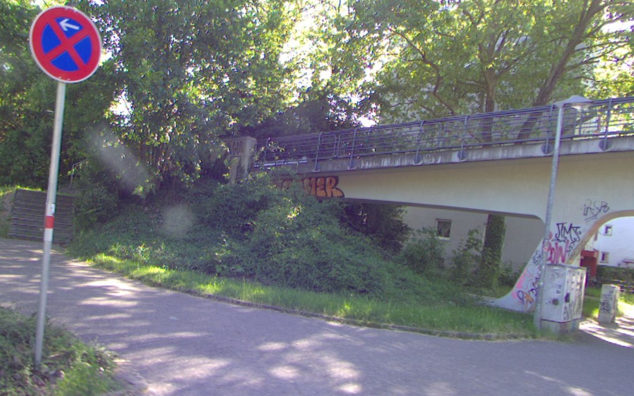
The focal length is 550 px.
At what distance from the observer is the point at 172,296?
956 cm

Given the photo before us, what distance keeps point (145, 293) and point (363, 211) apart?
16.0m

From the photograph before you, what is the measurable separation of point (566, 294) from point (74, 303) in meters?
9.27

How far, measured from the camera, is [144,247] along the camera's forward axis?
14325mm

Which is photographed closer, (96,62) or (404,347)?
(96,62)

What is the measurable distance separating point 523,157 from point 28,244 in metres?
13.8

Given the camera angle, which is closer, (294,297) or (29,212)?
(294,297)

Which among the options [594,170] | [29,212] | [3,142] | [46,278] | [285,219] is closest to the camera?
[46,278]

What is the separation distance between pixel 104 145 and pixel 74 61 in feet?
38.1

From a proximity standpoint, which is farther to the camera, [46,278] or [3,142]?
[3,142]

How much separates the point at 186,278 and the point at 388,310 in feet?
13.1

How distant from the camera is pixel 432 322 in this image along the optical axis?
32.8 ft

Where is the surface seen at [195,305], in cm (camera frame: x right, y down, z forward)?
(-205, 174, 903)

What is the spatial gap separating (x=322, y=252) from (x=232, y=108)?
576 centimetres

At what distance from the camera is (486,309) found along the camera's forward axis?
14.0 meters

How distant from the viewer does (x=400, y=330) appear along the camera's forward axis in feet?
31.0

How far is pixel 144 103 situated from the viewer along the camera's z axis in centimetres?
1470

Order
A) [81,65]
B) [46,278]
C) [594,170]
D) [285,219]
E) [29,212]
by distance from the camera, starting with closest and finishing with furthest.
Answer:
[81,65] → [46,278] → [285,219] → [594,170] → [29,212]

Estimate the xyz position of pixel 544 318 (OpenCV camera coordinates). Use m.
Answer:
(4.48, 2.32, 11.62)

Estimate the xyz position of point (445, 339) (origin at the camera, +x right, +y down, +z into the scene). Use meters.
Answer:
(2.10, 2.27, 9.41)

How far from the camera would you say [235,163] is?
16913 millimetres

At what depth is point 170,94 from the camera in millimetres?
14865

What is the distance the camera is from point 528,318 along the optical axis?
13.2 meters
